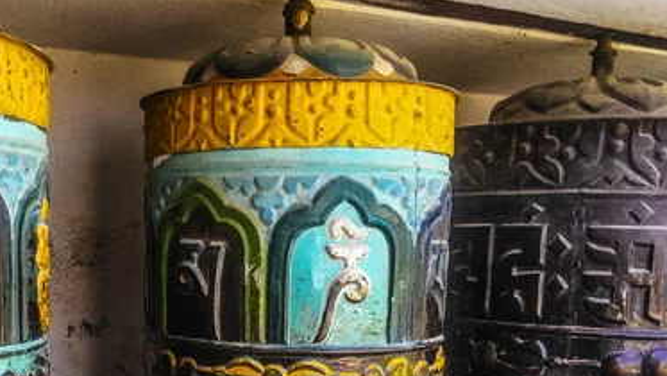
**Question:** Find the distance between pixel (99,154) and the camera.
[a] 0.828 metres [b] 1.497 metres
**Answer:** b

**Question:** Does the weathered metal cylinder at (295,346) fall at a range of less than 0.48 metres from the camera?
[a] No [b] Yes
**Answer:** a

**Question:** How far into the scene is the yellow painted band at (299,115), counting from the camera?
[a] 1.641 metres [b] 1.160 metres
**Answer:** b

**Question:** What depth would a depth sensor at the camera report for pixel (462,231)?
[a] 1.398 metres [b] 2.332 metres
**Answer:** a

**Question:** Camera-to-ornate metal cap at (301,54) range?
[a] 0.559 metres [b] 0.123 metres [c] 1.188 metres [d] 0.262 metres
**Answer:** c

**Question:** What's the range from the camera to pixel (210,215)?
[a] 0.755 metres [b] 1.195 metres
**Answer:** b

